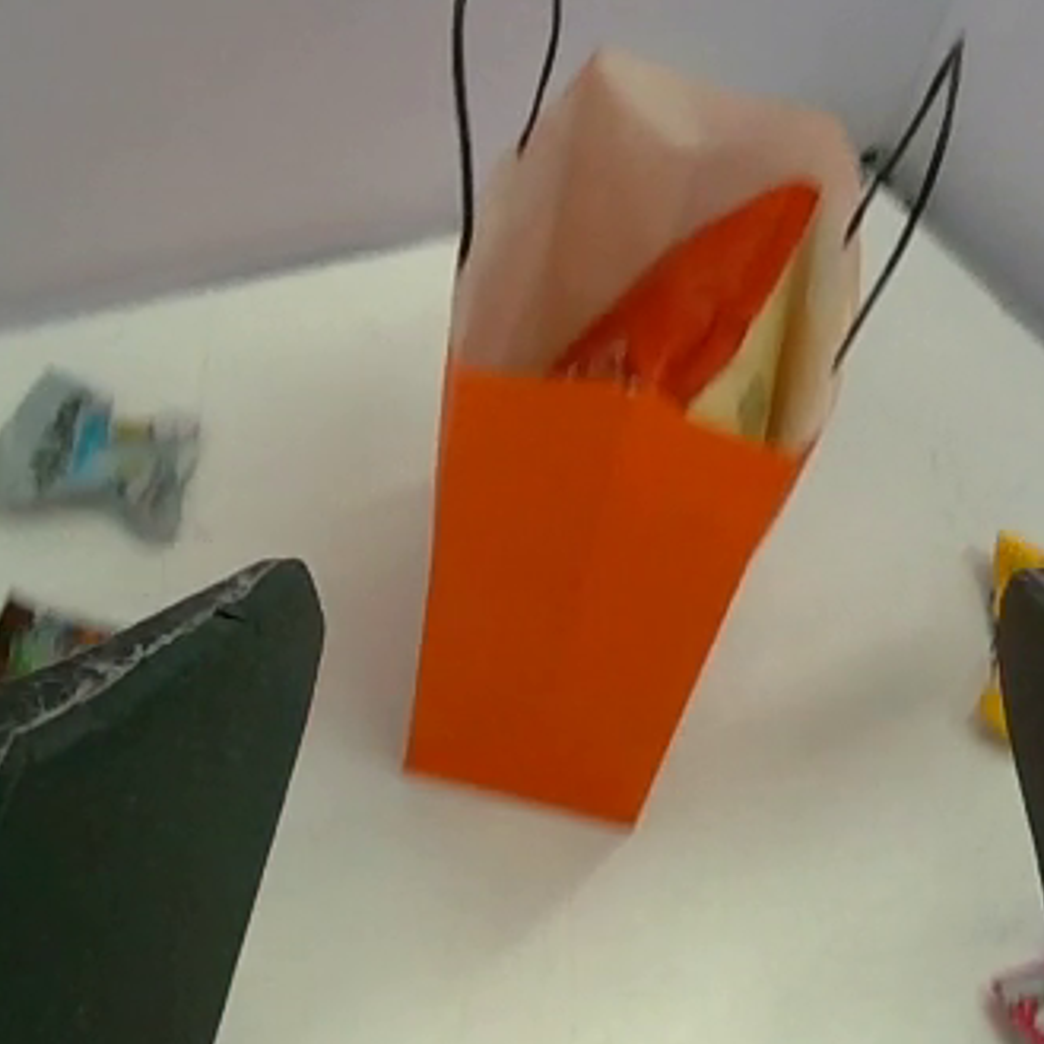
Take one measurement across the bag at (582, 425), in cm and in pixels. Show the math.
Physical size ~ 32.7 cm
Edges: (466, 782), (696, 82)
Apparent size = sqrt((696 - 466)**2 + (782 - 82)**2) = 737 px
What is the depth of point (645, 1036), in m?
0.523
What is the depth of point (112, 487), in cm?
61.9
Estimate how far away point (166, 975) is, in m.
0.110
